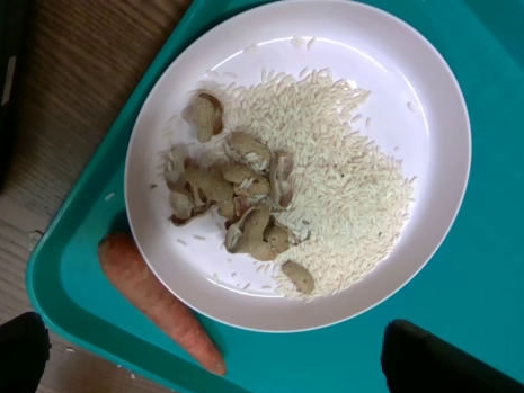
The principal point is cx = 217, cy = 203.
Estimate the position of the orange carrot with respect to the gripper's fingertips: three numbers x, y, z in cm, camera axes x right, y up, z backward. Answer: -4.8, -0.2, -10.4
